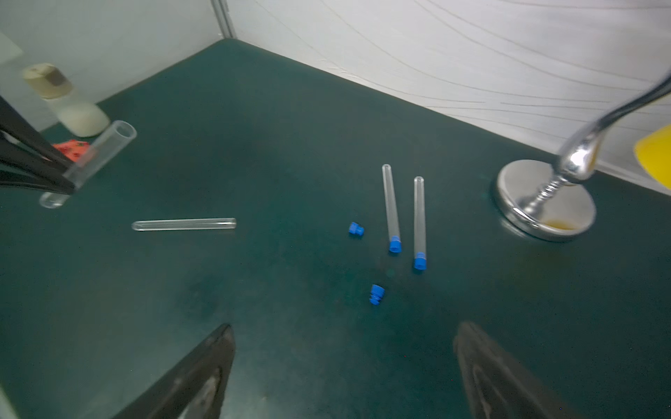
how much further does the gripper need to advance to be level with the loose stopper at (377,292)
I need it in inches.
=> 6.6 inches
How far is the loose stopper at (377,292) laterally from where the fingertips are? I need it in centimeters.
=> 4.3 centimeters to the right
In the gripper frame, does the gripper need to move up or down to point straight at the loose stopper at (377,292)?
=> down
